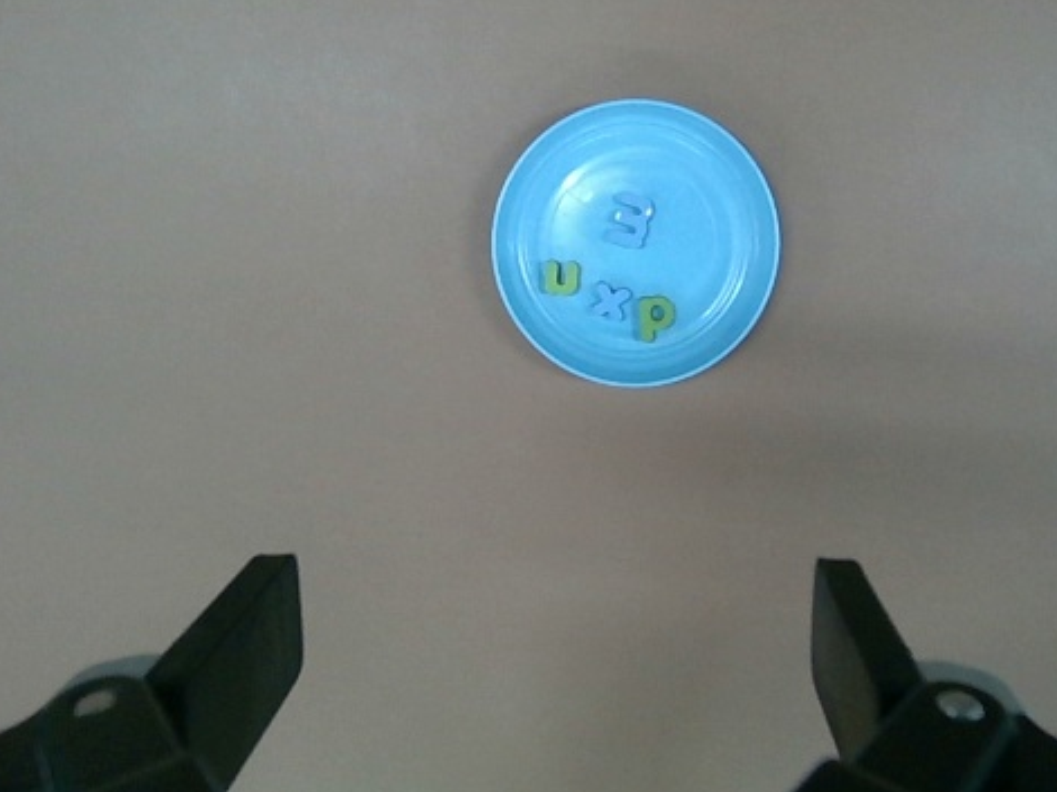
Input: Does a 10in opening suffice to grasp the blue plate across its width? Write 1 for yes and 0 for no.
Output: 1
